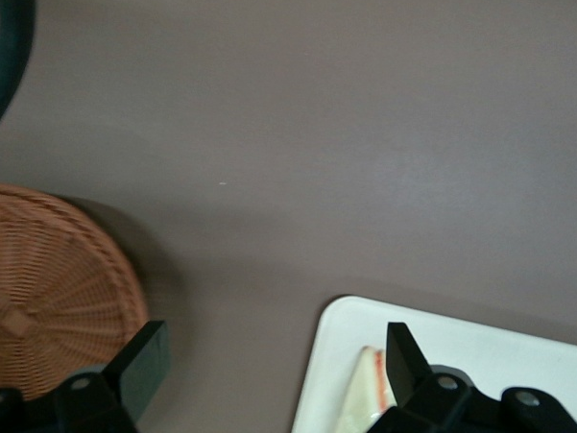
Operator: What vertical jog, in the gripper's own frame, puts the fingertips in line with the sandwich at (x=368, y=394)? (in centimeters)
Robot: 19.9 cm down
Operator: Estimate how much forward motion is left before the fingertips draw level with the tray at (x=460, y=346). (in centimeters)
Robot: 23.6 cm
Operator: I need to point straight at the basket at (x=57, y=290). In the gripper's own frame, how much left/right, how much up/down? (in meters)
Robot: 0.250 m to the left, 0.071 m down
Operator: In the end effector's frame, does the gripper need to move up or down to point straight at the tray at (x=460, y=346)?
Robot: down
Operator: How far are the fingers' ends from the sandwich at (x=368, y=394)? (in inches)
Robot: 12.3 in
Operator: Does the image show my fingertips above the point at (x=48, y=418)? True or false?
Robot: true
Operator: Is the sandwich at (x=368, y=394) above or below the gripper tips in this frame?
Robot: below
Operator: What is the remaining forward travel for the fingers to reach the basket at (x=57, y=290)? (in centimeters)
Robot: 21.7 cm
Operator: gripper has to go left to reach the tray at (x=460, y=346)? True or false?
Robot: false
